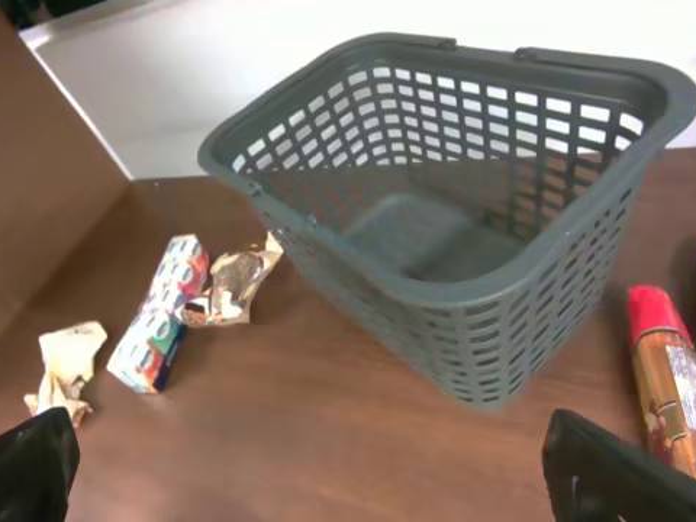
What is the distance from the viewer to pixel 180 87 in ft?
3.010

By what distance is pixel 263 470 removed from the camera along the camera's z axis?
558 millimetres

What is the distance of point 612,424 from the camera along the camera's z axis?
49.1 cm

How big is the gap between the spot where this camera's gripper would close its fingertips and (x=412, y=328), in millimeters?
329

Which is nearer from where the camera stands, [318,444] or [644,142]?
[644,142]

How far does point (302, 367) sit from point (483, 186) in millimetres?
345

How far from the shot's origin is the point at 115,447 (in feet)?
2.095

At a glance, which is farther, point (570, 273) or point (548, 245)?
point (570, 273)

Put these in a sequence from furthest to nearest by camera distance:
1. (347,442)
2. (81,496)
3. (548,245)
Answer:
1. (81,496)
2. (347,442)
3. (548,245)

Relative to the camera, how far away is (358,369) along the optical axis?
2.025 feet

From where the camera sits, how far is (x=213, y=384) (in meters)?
0.665

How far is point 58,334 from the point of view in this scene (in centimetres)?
78.7

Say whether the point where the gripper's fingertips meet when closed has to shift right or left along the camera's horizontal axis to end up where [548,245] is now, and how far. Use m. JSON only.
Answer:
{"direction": "right", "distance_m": 0.135}

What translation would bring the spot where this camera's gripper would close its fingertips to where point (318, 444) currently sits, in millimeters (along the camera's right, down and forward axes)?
(-29, 185, 467)

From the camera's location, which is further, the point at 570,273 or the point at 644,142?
the point at 570,273

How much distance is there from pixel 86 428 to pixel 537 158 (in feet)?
2.365

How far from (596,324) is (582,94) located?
26.6cm

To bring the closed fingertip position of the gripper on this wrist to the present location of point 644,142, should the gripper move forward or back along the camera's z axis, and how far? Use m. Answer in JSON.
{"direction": "forward", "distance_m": 0.251}

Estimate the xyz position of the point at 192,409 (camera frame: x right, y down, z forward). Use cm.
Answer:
(-22.0, 20.9, 64.6)

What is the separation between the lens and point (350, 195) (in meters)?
0.759

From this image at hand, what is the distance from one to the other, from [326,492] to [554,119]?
0.469 metres

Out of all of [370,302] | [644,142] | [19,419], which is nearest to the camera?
[644,142]

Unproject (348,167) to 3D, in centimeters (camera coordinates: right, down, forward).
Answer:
(0.0, -14.6, 73.5)

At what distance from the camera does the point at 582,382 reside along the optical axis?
52.8 cm

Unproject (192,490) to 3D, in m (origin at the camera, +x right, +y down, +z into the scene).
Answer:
(-0.192, 0.283, 0.565)

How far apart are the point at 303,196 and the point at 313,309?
0.169 meters

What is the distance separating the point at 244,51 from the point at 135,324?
0.500m
